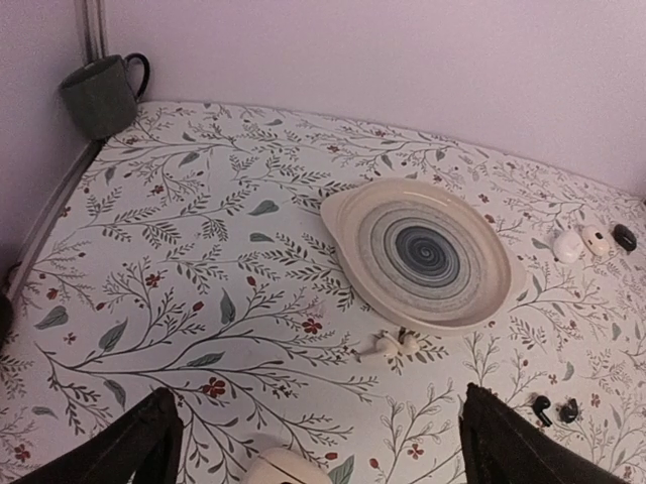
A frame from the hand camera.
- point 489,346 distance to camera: 28 cm
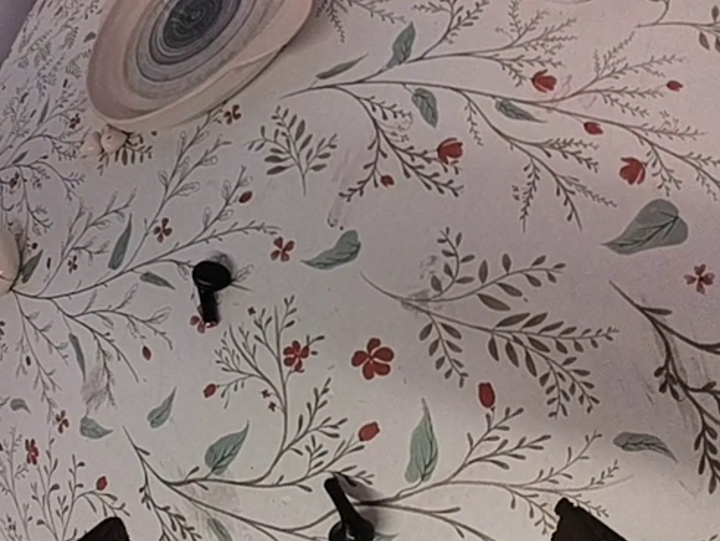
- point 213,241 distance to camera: 25 cm
